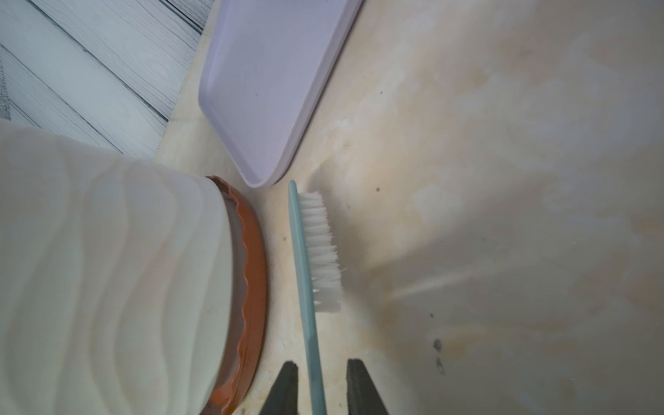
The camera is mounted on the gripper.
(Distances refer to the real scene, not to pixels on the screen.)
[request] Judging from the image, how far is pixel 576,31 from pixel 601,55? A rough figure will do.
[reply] Close to 1 cm.
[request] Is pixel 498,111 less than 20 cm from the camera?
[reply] yes
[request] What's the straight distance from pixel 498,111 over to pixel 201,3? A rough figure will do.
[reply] ~49 cm
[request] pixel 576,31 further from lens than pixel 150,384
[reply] no
